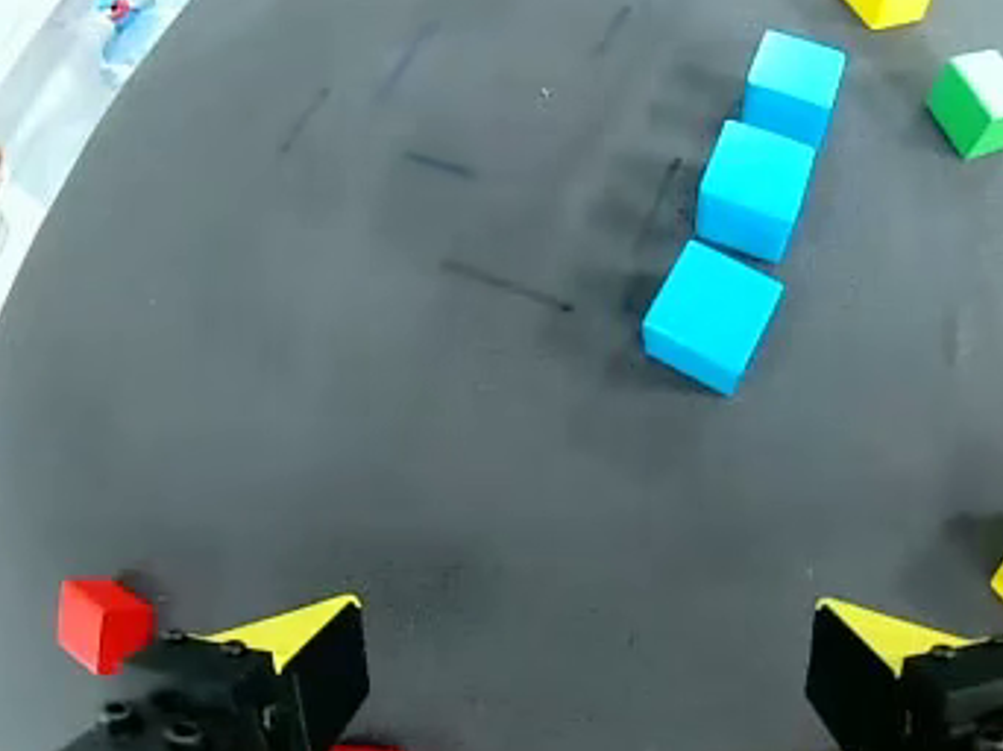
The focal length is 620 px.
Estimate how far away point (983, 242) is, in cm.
19.0
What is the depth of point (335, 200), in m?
0.225
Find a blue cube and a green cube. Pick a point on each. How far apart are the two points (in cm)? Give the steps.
Blue cube: pixel (705, 327), depth: about 16.5 cm
Green cube: pixel (983, 104), depth: about 17.1 cm
Difference in the image plane: about 14.0 cm
Depth difference = 17.1 - 16.5 = 0.6 cm
Distance = sqrt(difference in the image plane^2 + depth difference^2) = sqrt(14.0^2 + 0.6^2) = 14.0 cm
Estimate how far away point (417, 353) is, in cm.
20.5
